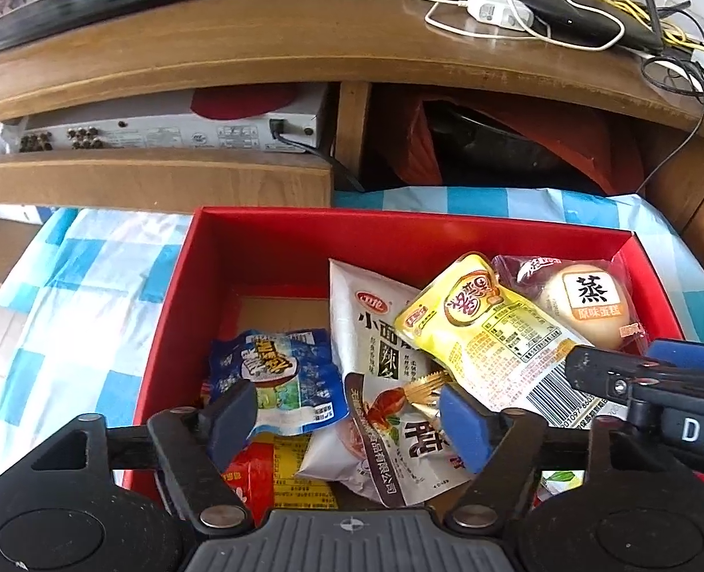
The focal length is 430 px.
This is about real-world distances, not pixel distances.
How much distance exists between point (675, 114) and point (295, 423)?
0.365m

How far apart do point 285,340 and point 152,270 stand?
12.6 centimetres

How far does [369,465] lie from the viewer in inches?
6.59

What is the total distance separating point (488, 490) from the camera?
0.067 metres

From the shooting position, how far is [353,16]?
0.974 ft

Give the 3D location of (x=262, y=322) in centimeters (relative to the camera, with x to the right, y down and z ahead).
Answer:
(-5.6, 2.3, 26.3)

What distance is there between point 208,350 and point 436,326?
127 mm

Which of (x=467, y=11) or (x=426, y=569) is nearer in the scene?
(x=426, y=569)

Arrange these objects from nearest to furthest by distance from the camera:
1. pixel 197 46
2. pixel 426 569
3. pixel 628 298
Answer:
1. pixel 426 569
2. pixel 628 298
3. pixel 197 46

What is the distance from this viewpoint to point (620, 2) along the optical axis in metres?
0.365

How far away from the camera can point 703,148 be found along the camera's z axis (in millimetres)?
346

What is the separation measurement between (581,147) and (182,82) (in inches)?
13.66

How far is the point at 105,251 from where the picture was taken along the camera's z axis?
29.7cm

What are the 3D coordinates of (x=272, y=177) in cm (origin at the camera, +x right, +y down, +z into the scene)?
(-5.6, -7.6, 29.1)

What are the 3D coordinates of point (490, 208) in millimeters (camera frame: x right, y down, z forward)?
(117, -66, 343)

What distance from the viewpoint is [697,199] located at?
1.253ft

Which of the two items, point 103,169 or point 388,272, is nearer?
point 388,272

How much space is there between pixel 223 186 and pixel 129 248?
9.0 centimetres

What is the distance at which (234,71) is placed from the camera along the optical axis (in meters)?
0.235

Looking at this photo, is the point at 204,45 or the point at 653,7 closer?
the point at 204,45

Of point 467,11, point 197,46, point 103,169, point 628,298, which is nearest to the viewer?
point 628,298

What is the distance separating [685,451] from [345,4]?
394 mm

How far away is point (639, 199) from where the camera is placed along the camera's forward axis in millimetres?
329
